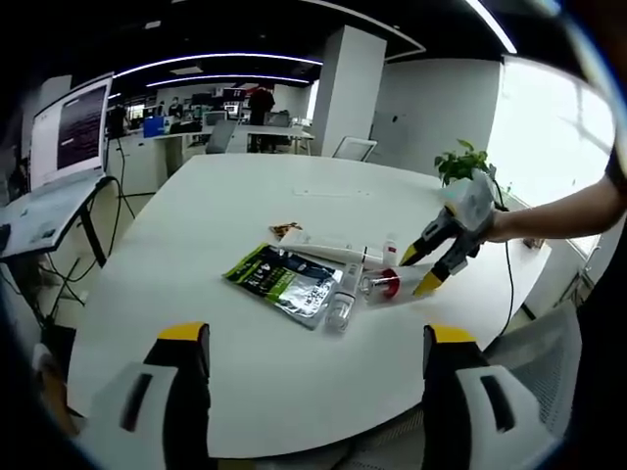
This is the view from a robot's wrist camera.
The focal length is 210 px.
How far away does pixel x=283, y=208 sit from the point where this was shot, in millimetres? 521 mm
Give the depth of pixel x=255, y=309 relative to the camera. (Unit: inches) 10.2 in
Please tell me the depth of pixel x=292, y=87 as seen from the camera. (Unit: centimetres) 504.8 cm
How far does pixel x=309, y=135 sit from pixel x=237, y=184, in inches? 86.0 in
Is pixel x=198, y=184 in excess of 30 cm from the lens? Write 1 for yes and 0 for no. 1
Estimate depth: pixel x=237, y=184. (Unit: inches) 24.4 in
